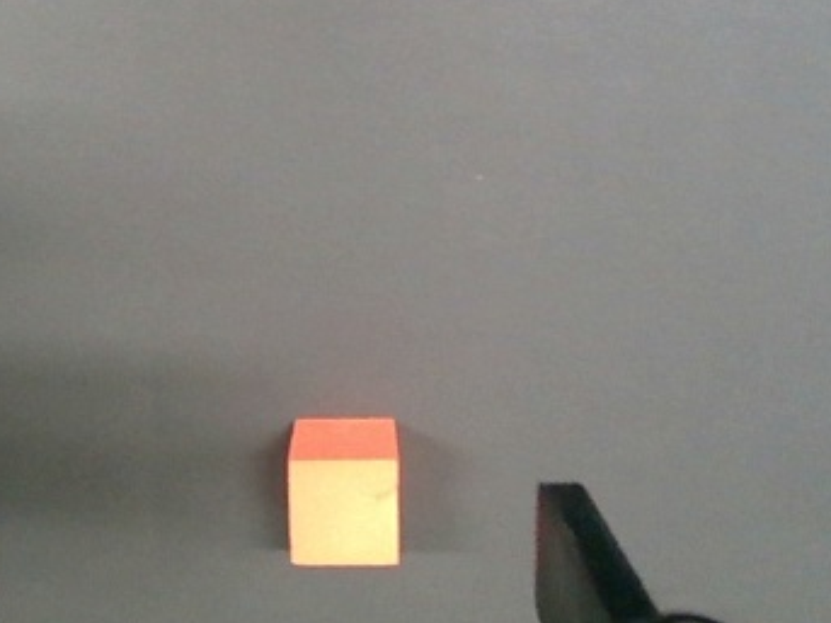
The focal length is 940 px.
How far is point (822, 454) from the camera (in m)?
0.57
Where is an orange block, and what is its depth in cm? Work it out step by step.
Pixel: (342, 461)
Endpoints: (344, 420), (344, 566)
Span in pixels = 566 - 420 = 146 px
True span: about 8.2 cm
Distance = focal length * true span / span in pixels = 940 * 8.2 / 146 = 52.8 cm
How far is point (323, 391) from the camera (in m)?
0.58
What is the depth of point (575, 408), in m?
0.57
